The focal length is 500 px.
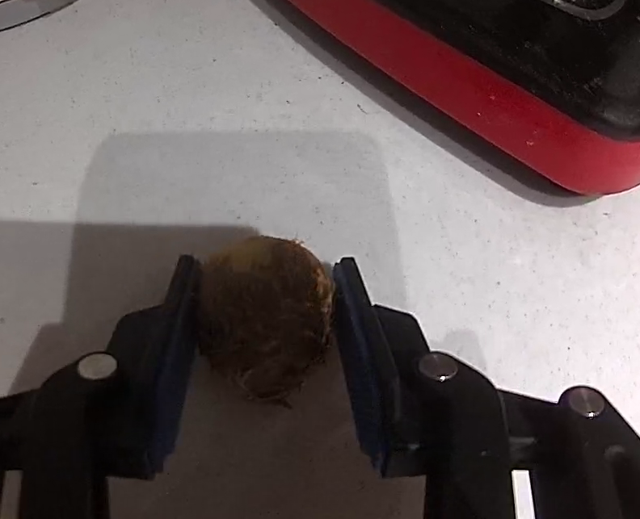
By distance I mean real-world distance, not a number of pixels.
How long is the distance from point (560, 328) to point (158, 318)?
0.356 feet

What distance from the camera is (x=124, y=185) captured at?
145mm

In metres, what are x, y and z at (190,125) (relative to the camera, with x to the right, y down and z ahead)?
(-0.043, -0.044, 0.156)

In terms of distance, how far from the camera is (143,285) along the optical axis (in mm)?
132

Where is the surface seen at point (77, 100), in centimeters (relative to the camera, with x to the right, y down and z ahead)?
(-8.7, -5.5, 15.8)

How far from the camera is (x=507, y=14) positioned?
0.11 meters

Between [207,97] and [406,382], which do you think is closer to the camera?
[406,382]

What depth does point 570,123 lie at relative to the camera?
11.9cm

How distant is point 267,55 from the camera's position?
0.562 feet

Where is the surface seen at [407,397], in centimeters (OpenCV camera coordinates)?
(1.5, 2.3, 8.0)

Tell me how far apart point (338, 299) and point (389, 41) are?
82mm

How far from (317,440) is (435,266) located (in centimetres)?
5.7

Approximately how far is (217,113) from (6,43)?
4.33 inches

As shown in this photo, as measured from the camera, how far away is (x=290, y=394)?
0.403 ft

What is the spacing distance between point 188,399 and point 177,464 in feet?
0.06

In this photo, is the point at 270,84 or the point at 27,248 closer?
the point at 27,248

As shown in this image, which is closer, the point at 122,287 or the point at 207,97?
the point at 122,287

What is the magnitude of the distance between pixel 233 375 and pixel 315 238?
0.05 m

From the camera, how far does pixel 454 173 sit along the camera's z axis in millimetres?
153

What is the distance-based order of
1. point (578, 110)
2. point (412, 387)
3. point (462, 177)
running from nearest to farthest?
point (412, 387)
point (578, 110)
point (462, 177)

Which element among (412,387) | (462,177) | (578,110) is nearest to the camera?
(412,387)

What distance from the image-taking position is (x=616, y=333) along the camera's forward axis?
5.21 inches

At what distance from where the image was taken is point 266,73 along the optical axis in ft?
0.55
